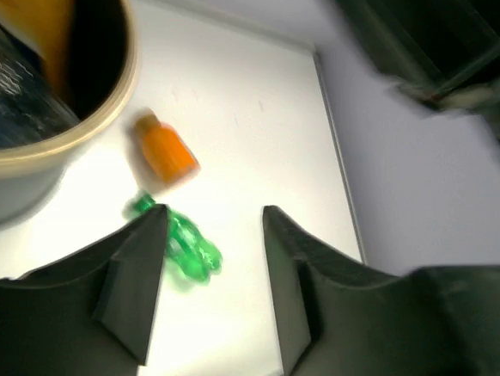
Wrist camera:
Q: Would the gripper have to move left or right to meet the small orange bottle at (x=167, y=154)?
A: Left
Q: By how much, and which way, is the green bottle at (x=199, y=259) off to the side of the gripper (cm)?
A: 3.4 centimetres to the left
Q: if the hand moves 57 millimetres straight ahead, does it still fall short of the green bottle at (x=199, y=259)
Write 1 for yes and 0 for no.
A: 1
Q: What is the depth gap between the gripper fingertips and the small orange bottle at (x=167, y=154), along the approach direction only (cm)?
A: 24.8 centimetres
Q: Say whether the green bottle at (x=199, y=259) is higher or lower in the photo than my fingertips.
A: Lower
